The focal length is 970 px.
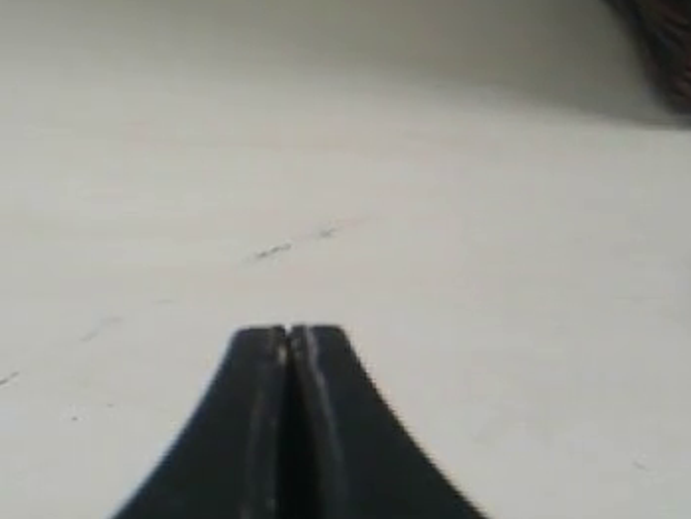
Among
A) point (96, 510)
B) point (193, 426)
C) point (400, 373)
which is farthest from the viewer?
point (400, 373)

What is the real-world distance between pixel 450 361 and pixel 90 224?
6.08 inches

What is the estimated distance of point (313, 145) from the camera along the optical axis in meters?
0.449

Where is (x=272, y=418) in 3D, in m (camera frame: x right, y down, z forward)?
(-0.007, 0.015, 0.094)

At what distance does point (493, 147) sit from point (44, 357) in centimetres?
22.8

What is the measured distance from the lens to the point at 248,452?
0.088 metres

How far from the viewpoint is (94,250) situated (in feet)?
1.258

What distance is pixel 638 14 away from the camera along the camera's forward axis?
1.765ft

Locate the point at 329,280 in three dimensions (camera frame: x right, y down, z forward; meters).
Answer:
(-0.006, 0.008, 0.384)

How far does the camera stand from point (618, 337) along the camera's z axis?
1.234 feet

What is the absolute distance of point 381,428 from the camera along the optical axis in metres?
0.093

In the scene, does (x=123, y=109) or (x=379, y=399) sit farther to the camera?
(x=123, y=109)

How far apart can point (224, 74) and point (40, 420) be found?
0.739 ft

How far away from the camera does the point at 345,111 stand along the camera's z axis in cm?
47.3

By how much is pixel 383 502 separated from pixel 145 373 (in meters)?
0.271

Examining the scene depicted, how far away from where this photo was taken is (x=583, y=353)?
1.209 feet

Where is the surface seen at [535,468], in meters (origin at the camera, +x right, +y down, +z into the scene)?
(0.060, 0.066, 0.329)

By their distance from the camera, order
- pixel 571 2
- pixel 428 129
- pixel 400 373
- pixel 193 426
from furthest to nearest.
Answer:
1. pixel 571 2
2. pixel 428 129
3. pixel 400 373
4. pixel 193 426

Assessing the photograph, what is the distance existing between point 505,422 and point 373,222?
10.7 cm

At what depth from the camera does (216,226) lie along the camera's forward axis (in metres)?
0.401

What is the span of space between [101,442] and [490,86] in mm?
280

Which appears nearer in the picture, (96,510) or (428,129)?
(96,510)

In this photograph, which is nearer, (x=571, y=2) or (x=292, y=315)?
(x=292, y=315)
